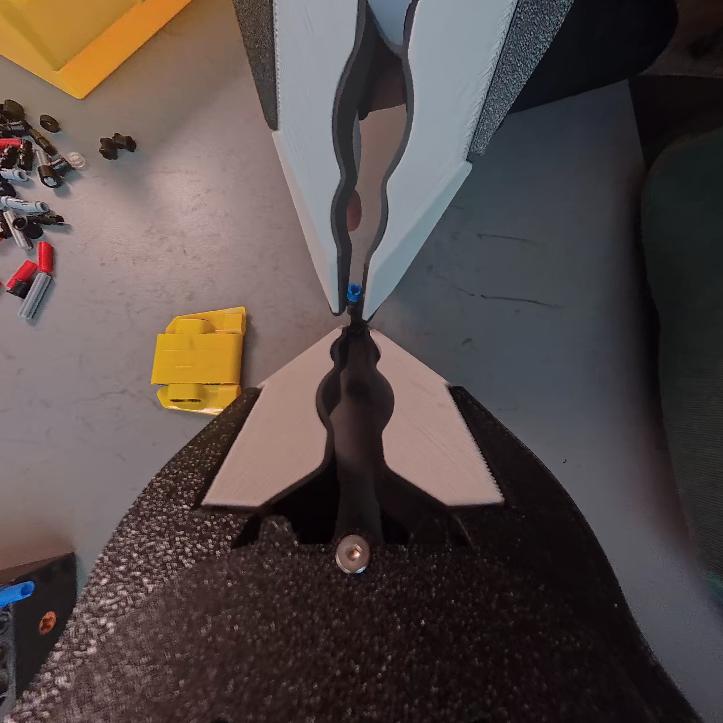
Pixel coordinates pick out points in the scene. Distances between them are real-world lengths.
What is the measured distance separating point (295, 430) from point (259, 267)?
11.2 cm

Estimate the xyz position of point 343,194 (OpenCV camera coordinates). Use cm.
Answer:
(-0.6, -5.7, 10.5)

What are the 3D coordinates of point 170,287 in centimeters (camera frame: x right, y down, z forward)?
(-9.8, -3.8, 15.6)

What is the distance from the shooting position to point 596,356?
0.16 metres

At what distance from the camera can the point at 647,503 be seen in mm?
142

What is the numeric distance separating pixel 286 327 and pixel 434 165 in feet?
0.32

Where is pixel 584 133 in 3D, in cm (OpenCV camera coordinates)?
(13.9, -14.3, 19.0)

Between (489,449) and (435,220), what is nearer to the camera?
(489,449)

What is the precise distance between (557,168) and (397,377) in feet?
0.59

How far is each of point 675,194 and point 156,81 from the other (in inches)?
11.79

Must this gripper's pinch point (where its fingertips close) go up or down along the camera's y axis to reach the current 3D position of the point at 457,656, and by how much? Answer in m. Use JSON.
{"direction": "down", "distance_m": 0.055}

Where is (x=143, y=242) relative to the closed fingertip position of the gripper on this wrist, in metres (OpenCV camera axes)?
(-0.116, -0.049, 0.009)

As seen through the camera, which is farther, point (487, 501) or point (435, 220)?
point (435, 220)

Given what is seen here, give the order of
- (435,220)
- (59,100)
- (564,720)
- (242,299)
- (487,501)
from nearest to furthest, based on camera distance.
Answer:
(564,720) → (487,501) → (435,220) → (242,299) → (59,100)

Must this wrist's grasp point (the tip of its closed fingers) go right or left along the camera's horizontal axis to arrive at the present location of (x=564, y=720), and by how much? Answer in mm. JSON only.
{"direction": "right", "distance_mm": 25}

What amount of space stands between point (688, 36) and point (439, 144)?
1304 millimetres

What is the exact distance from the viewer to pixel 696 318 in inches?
5.35

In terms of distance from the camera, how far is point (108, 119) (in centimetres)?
17.7

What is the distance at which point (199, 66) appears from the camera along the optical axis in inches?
7.42

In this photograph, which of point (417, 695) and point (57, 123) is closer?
point (417, 695)

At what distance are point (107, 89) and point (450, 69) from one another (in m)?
0.22

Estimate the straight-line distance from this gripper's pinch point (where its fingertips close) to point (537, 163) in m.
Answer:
0.15

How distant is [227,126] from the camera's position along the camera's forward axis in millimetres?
180

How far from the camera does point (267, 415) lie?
8.6 centimetres

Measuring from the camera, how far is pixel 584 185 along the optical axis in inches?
7.13

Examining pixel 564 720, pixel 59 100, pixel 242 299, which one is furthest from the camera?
pixel 59 100

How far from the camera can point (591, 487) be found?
143 mm
